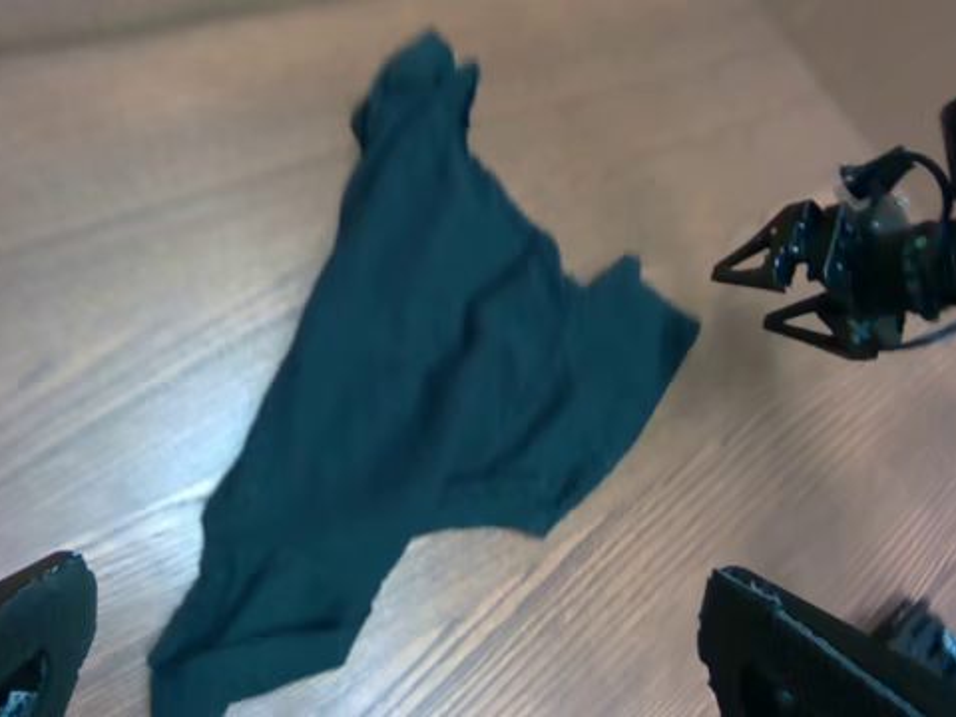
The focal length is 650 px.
- the cloth at 473,377 fingertip range: 16.8 in
